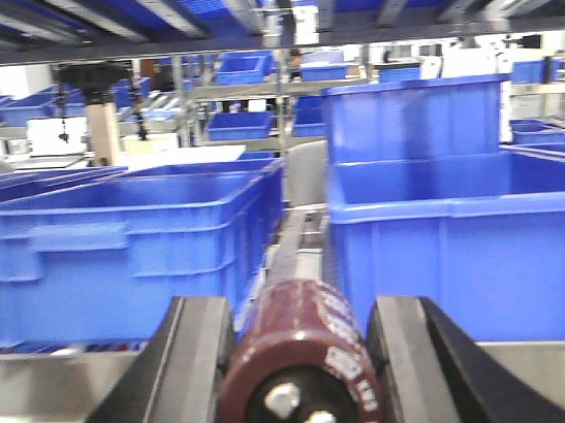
Input: What is the distance between the camera and the spot at (x=21, y=177)? (Unit: centimeters) A rough figure will do.
Output: approx. 101 cm
Input: In this picture, how far from the camera is the cylindrical capacitor near (x=300, y=361)? (Unit: centimeters) A rough figure will do.
Output: approx. 10 cm
Input: What distance is the spot at (x=61, y=262) from the camera at? (Unit: centimeters) A rough figure will do.
Output: approx. 59 cm
Input: Need the farther of the spot at (x=253, y=29) and the spot at (x=504, y=297) from the camera.
Output: the spot at (x=253, y=29)
Input: Need depth of the spot at (x=363, y=160) from the camera. (Unit: centimeters) A rough figure will do.
Output: approx. 90 cm
Input: For this image, determine the depth of the spot at (x=378, y=171). (Unit: centimeters) A rough figure will do.
Output: approx. 88 cm
Input: How far do you reckon the spot at (x=61, y=262) is from the cylindrical capacitor near (x=300, y=361)? (Unit: centimeters) A rough figure will do.
Output: approx. 55 cm
